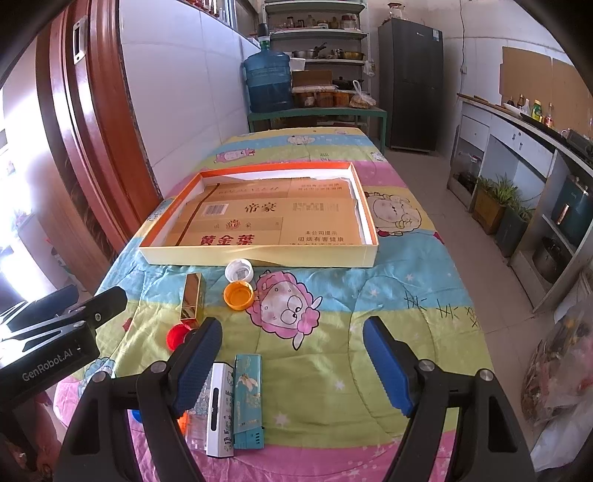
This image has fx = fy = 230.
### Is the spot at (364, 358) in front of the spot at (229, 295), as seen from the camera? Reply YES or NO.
YES

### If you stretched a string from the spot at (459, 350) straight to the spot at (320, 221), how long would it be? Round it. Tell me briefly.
Around 23cm.

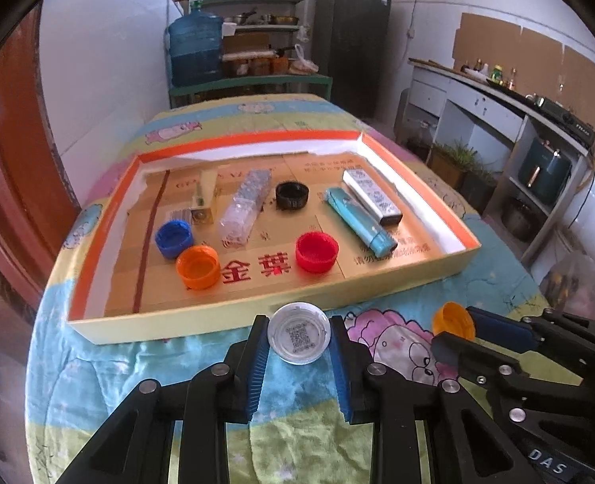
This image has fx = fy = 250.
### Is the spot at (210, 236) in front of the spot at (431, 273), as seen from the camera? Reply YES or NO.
NO

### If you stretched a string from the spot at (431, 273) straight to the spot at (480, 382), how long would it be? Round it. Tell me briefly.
Around 9cm.

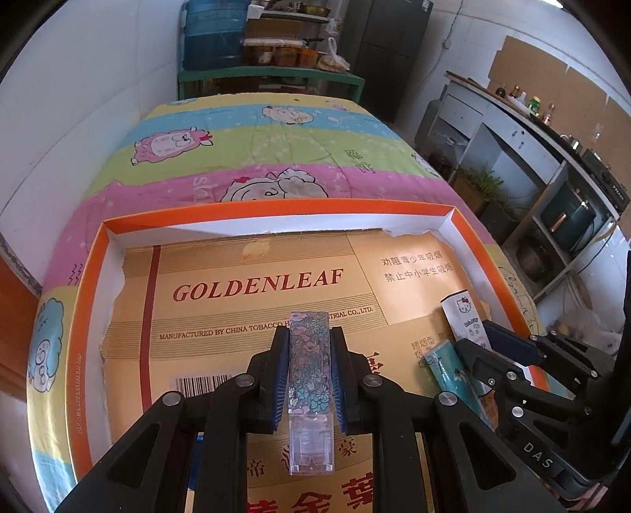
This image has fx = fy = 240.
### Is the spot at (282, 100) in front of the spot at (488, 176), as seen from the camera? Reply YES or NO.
YES

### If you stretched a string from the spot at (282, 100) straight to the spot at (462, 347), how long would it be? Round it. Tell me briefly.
Around 52cm.

